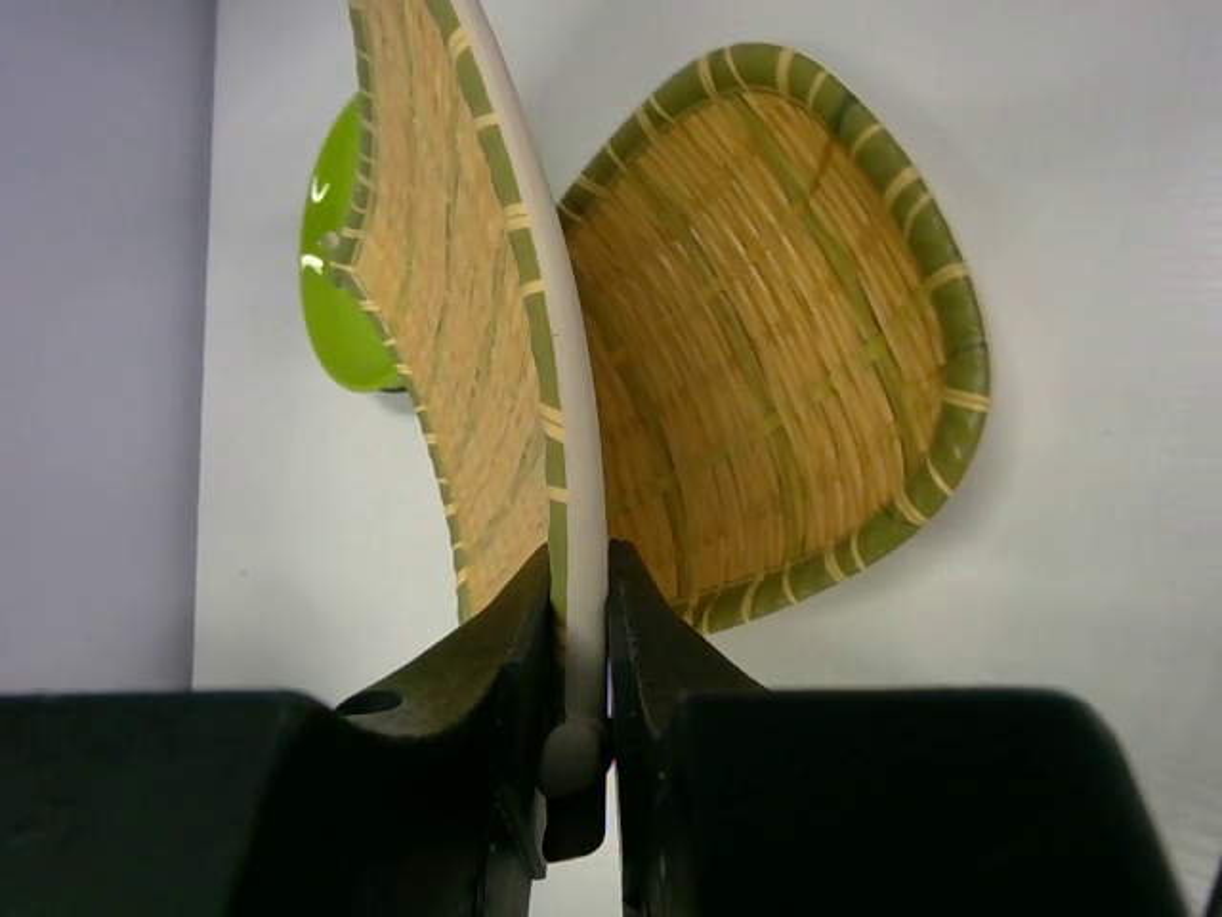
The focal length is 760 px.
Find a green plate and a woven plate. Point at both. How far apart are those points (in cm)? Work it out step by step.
Green plate: at (354, 358), depth ≈ 38.6 cm
Woven plate: at (787, 333), depth ≈ 23.9 cm
Gap in the image plane ≈ 18.9 cm
Depth gap = 38.6 - 23.9 = 14.7 cm
Straight-line distance = √(gap in the image plane² + depth gap²) = √(18.9² + 14.7²) = 23.9 cm
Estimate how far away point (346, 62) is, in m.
0.47
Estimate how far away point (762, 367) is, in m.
0.25
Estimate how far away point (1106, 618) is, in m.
0.18
